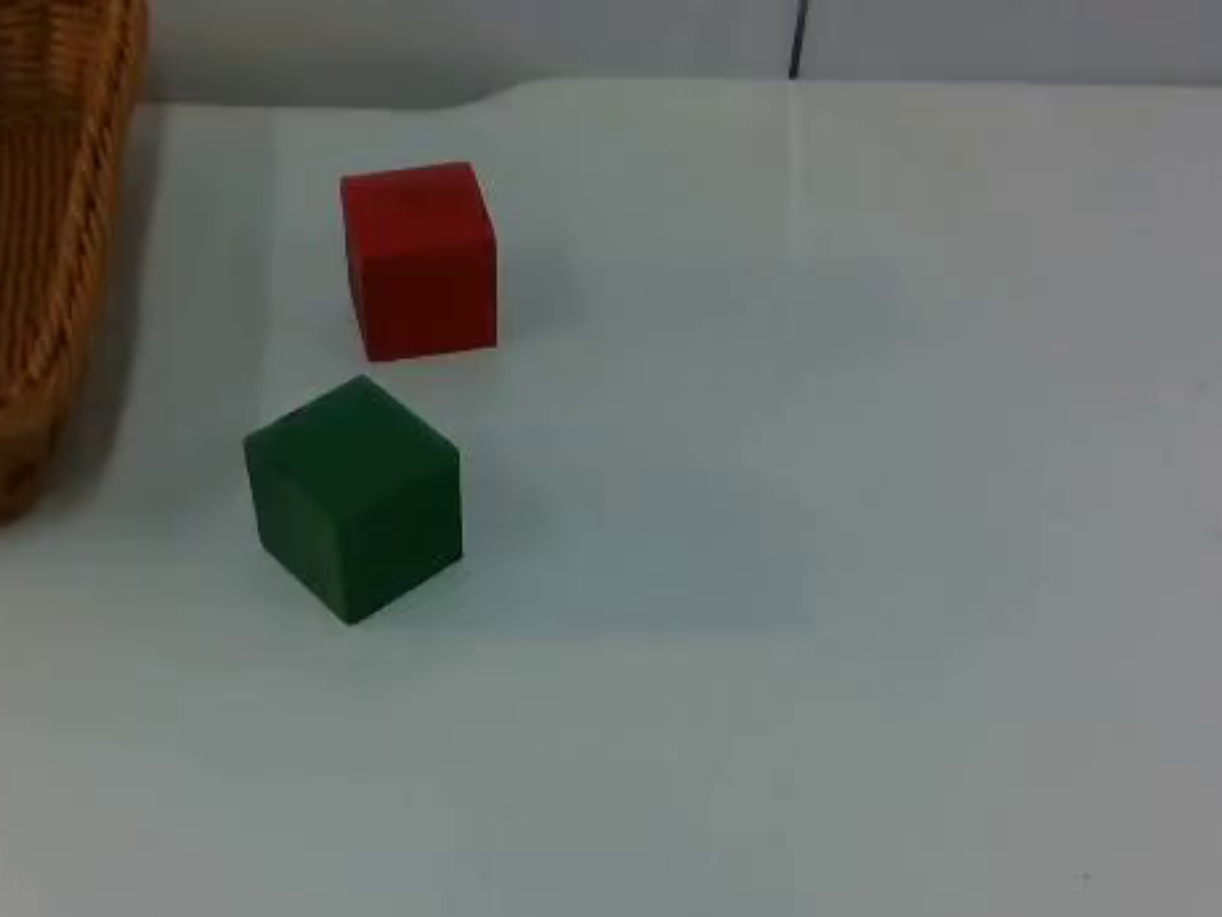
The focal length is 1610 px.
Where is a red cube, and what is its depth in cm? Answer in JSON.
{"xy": [418, 224], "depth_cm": 57.9}
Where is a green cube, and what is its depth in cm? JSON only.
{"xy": [354, 477], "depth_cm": 49.9}
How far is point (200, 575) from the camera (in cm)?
54.0
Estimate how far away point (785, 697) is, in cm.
49.8
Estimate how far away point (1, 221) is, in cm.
65.2
